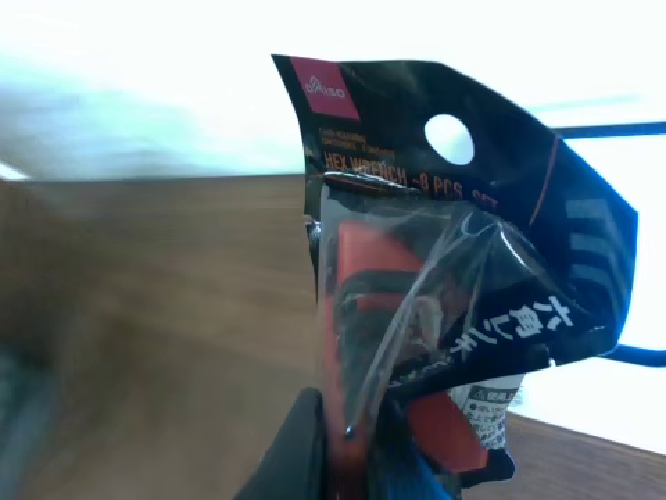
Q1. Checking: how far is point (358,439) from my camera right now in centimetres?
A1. Looks like 7.5 centimetres.

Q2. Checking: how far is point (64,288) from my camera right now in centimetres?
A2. Looks like 51.0 centimetres.

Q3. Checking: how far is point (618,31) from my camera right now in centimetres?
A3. Looks like 18.1 centimetres.

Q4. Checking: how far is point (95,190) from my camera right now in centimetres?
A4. Looks like 57.3 centimetres.

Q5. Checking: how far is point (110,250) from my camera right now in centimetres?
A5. Looks like 49.3 centimetres.

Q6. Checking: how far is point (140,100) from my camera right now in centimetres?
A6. Looks like 36.5 centimetres.

